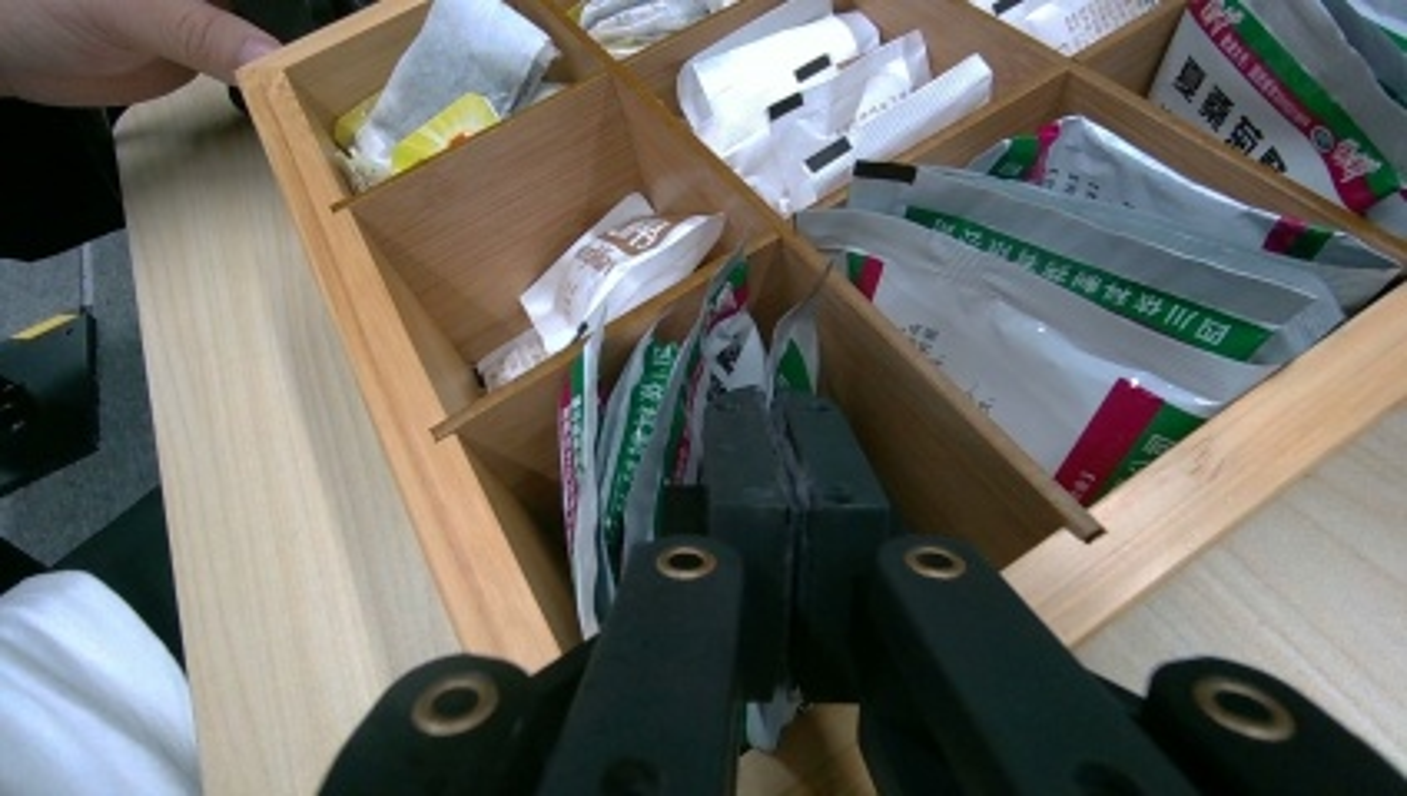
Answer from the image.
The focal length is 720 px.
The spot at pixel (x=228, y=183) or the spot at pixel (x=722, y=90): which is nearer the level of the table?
the spot at pixel (x=228, y=183)
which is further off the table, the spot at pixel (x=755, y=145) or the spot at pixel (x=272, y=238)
the spot at pixel (x=755, y=145)
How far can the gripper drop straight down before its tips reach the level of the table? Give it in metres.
0.072 metres
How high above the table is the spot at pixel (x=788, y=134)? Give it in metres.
0.065 metres
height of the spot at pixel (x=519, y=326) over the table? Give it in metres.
0.016 metres
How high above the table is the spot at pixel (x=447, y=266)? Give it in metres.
0.047 metres
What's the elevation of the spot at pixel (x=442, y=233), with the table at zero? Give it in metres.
0.056 metres
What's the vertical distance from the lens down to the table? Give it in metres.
0.171 metres
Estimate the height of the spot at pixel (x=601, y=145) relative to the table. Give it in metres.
0.057 metres
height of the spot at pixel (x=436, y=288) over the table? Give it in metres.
0.043 metres
